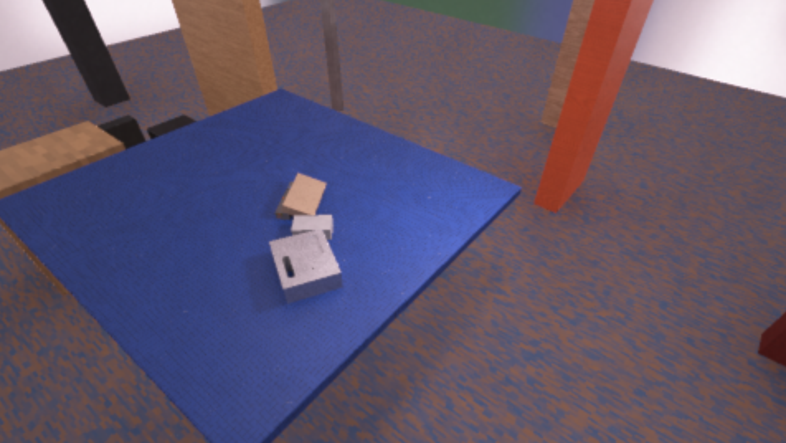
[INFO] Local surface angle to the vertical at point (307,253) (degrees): 84°
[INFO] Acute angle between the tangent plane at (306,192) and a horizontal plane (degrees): 20°
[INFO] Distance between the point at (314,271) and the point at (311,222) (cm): 18.2cm
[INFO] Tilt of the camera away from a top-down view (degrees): 51°
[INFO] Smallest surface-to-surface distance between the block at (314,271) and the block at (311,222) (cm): 1.3cm
